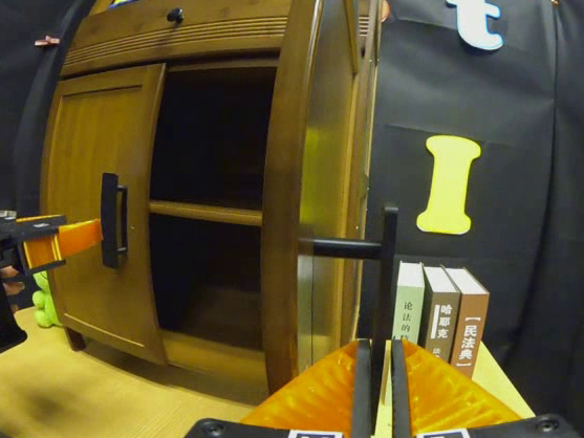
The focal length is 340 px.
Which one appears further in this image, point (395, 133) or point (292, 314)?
point (395, 133)

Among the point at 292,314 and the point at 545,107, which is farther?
the point at 545,107

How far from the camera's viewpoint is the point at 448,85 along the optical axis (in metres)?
0.872

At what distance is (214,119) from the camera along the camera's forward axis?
772mm

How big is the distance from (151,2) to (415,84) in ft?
2.576

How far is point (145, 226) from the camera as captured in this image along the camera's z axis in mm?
453

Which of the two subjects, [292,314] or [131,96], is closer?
[292,314]

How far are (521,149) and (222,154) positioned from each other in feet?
2.921

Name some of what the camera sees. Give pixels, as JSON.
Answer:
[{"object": "wooden floor board", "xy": [102, 421]}]

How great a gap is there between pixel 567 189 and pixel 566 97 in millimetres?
355

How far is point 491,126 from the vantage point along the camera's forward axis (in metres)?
0.867

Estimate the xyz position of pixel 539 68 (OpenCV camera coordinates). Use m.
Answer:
(0.808, -0.578, 0.796)

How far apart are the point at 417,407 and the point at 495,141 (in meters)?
1.041

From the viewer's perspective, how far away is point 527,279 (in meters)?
0.905

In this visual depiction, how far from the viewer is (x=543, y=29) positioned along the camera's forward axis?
771 mm

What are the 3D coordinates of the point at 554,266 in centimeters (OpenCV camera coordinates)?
(79.0, 19.3, 79.9)

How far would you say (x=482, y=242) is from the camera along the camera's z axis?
929mm

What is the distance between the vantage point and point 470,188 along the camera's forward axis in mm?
913
